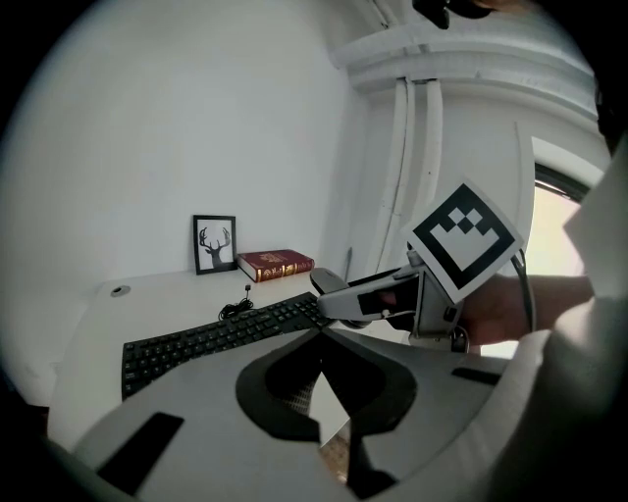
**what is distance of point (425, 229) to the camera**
8.6 centimetres

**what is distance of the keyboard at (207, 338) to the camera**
19.7 centimetres

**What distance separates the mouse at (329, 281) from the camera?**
18.9 centimetres

